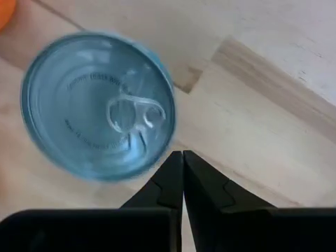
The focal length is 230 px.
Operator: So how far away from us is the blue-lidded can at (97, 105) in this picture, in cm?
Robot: 12.3 centimeters
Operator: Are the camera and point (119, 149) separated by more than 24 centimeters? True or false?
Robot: False
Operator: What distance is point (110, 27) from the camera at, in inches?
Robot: 5.4 inches
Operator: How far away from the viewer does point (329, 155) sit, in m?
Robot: 0.163 meters
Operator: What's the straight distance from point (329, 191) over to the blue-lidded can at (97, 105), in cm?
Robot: 18.0 centimeters
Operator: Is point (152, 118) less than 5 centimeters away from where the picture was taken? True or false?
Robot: False
